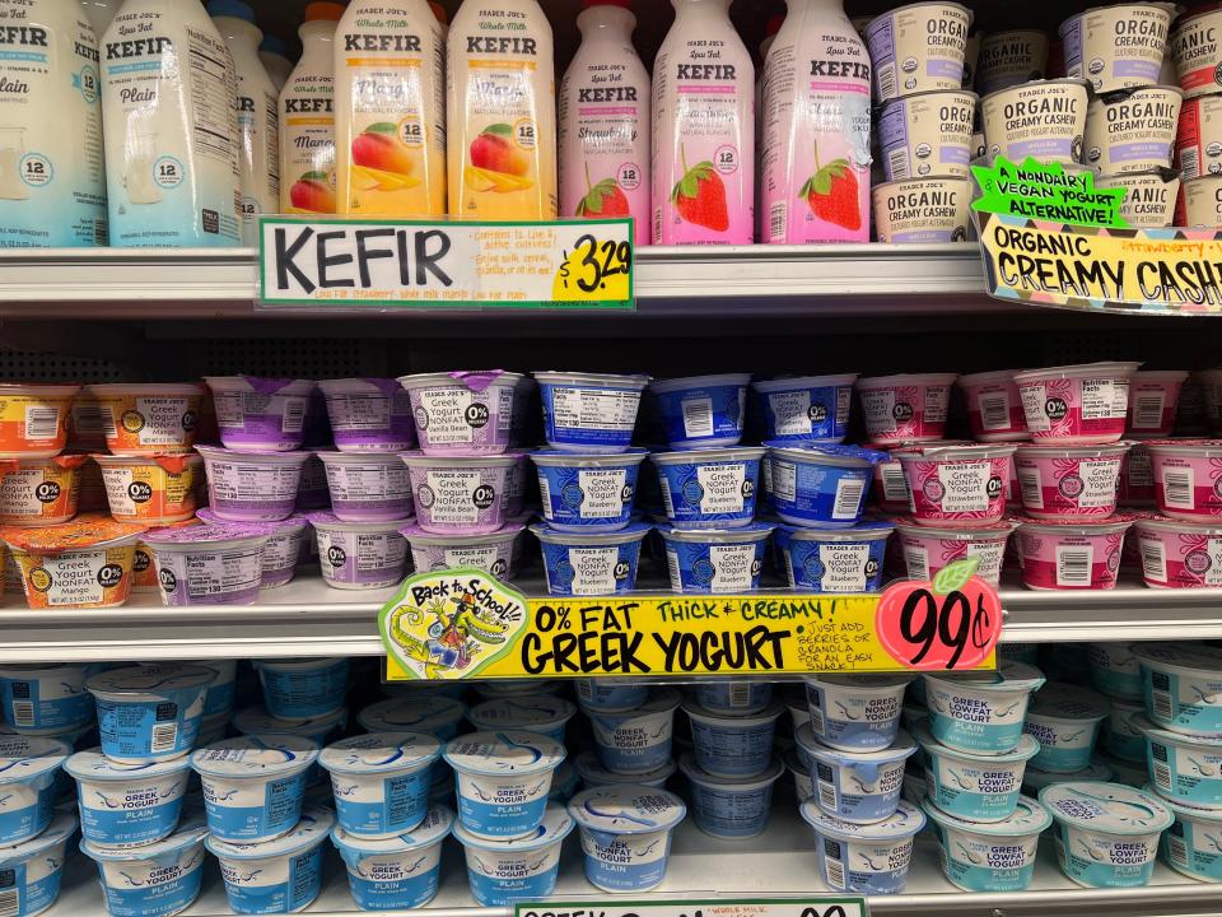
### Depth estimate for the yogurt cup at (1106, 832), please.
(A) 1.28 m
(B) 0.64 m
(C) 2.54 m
B

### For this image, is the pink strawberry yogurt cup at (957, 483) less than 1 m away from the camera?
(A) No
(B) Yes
B

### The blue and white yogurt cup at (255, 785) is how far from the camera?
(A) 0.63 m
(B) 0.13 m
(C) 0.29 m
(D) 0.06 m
A

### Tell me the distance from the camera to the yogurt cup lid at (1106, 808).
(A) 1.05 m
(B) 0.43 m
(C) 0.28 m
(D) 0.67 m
D

